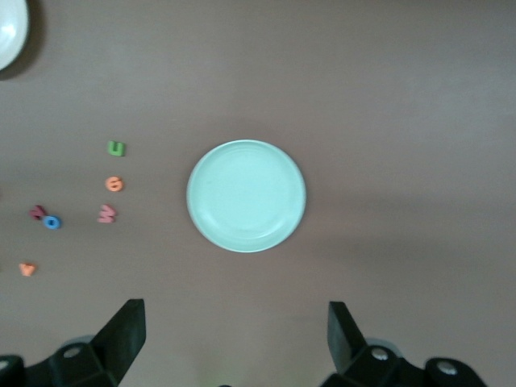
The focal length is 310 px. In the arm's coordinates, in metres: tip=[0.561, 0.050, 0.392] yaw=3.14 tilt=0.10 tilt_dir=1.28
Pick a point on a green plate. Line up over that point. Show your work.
Green plate: pixel (247, 197)
Where the gripper would land: (257, 182)
Offset right in the picture ≈ -0.017 m
Offset up in the picture ≈ -0.026 m
Picture right, in the arm's axes = (cos(yaw), sin(yaw)) = (cos(3.14), sin(3.14)) = (-1.000, 0.002)
Picture up, in the arm's axes = (-sin(yaw), cos(yaw)) = (-0.002, -1.000)
Move = offset right * picture right + offset up * picture up = -0.017 * (-1.000, 0.002) + (-0.026) * (-0.002, -1.000) = (0.017, 0.026) m
New position = tip + move = (0.561, 0.050) + (0.017, 0.026) = (0.578, 0.076) m
Distance to move = sqrt(0.017^2 + 0.026^2) = 0.031 m
Lined up already (within 0.02 m)? 0.031 >= 0.02, so no
